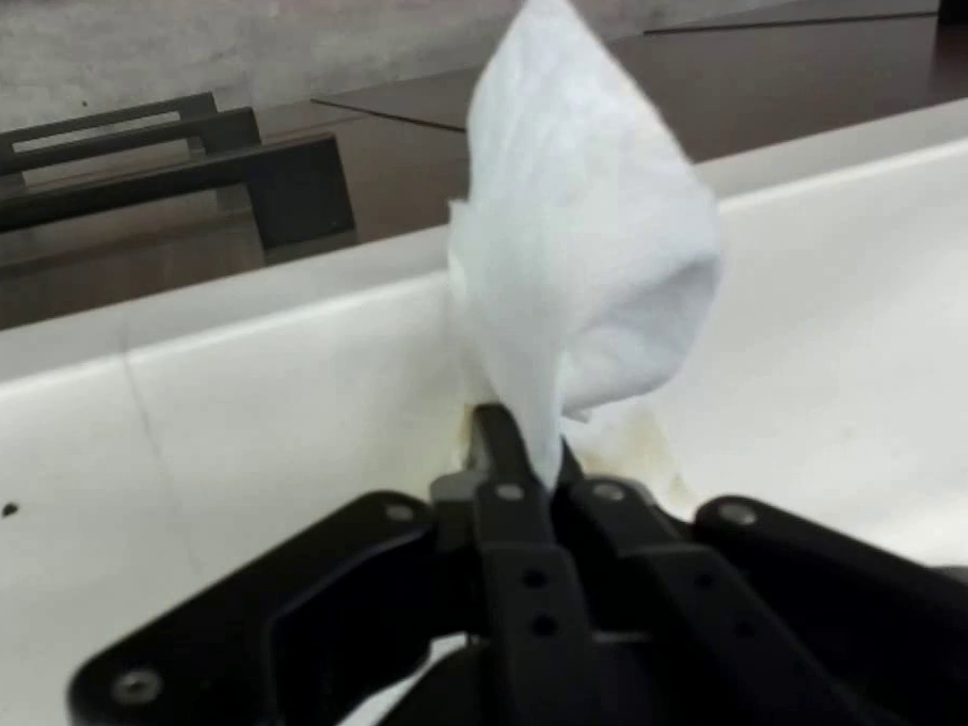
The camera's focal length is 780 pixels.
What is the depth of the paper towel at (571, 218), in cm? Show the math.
Real size ≈ 5.0 cm
Edges: (450, 300), (679, 146)
Size in pixels = √((679 − 450)² + (300 − 146)²) = 276 px
Depth = focal length × real size / size in pixels = 780 × 5.0 / 276 = 14.1 cm
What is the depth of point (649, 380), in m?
0.163
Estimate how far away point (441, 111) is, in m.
0.576
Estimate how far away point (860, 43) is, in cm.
56.6
